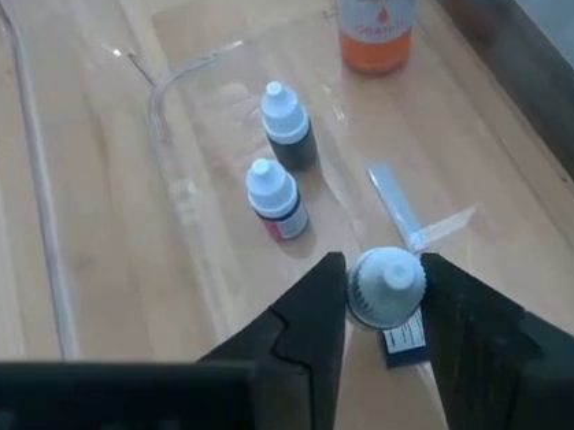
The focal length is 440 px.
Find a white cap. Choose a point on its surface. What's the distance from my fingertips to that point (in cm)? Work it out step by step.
Where the fingertips would meet: pixel (383, 282), depth ≈ 10.9 cm
White cap: pixel (282, 111), depth ≈ 16.4 cm
Forward = object depth − fingertip depth = 16.4 − 10.9 = 5.5 cm
Right of the fingertips ≈ -3.2 cm
Down from the fingertips ≈ -5.4 cm
Distance = √(forward² + right² + down²) = √(5.5² + (-3.2)² + (-5.4)²) = 8.3 cm
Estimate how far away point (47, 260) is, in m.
0.187
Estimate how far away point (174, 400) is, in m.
0.033
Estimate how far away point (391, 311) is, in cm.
9.4
